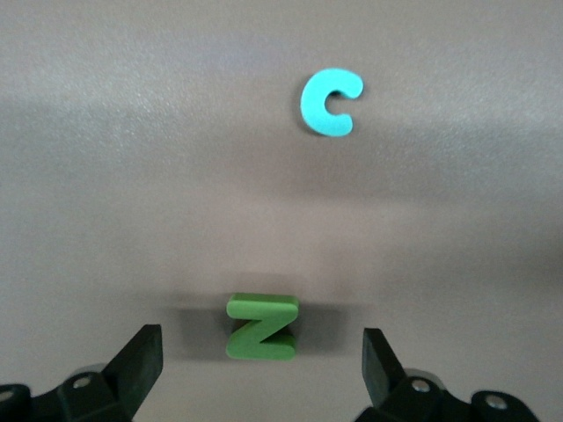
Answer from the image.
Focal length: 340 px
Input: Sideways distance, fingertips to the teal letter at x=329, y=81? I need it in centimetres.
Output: Roughly 2.7 centimetres to the right for the teal letter at x=329, y=81.
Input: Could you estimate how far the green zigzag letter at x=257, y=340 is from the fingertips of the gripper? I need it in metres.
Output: It measures 0.012 metres.
